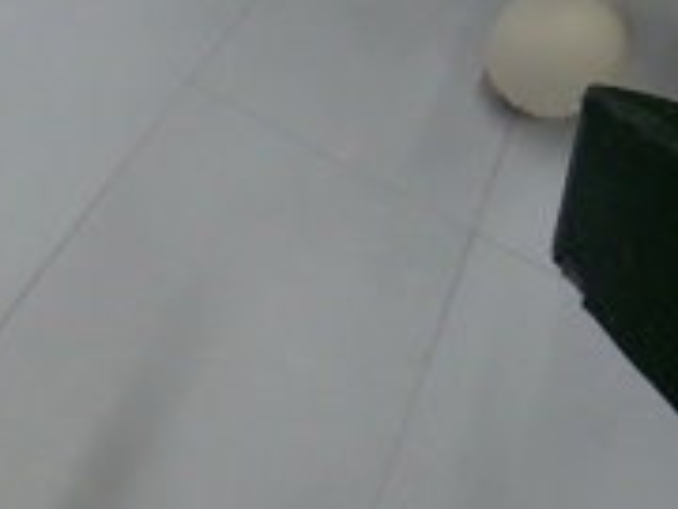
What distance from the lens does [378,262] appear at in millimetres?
220

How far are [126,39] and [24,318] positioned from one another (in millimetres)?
99

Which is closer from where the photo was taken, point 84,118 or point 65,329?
point 65,329

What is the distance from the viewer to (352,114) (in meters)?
0.249

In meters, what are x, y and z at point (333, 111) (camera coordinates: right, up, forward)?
(-0.002, 0.043, 0.247)

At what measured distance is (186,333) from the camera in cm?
18.9

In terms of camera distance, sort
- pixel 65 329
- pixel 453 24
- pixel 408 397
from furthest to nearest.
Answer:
pixel 453 24
pixel 408 397
pixel 65 329

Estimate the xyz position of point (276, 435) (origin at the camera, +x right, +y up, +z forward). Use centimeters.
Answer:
(-1.4, -4.0, 18.3)

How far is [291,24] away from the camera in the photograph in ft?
0.869

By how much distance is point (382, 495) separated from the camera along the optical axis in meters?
0.184

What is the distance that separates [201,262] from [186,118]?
0.048 m

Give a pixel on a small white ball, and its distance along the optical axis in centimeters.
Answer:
(551, 54), 24.7 centimeters

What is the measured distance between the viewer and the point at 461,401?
20.5cm

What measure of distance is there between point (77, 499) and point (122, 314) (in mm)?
44

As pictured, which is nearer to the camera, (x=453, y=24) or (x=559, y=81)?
(x=559, y=81)

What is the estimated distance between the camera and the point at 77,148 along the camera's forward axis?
0.682 feet

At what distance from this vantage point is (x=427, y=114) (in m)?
0.260

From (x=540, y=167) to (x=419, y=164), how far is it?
0.041 meters
